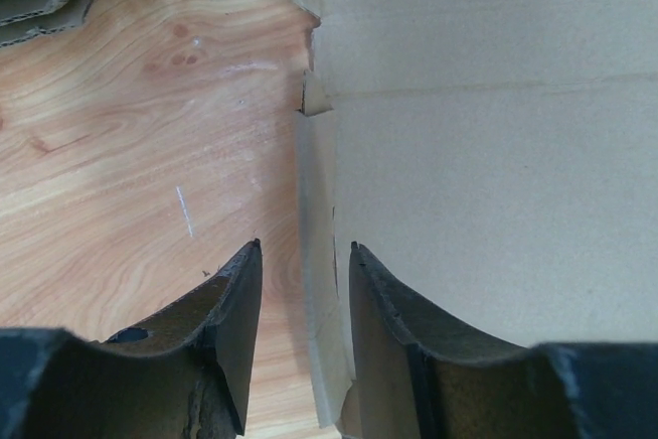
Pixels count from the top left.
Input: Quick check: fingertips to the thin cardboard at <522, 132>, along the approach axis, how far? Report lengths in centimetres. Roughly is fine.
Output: 5 cm
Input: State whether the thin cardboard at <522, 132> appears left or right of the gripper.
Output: right
